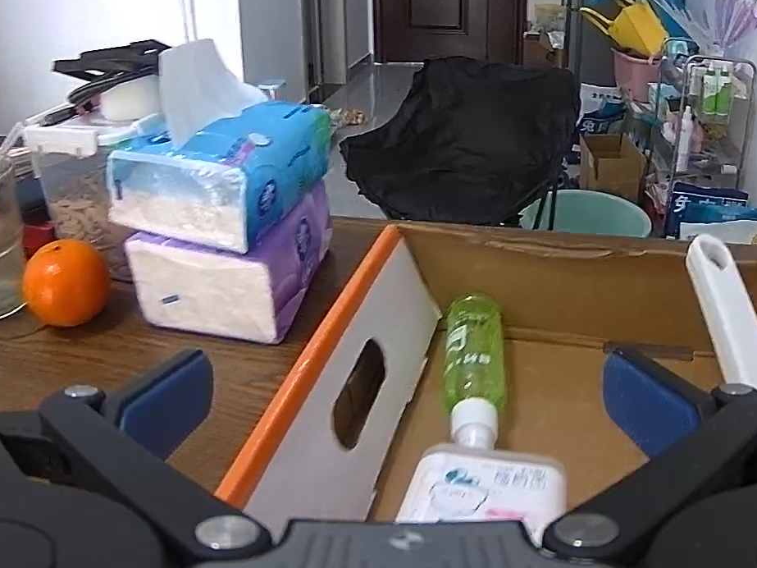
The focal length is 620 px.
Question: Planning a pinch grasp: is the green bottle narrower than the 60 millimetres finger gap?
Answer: yes

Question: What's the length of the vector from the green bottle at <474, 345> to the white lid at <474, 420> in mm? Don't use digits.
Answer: fifty-one millimetres

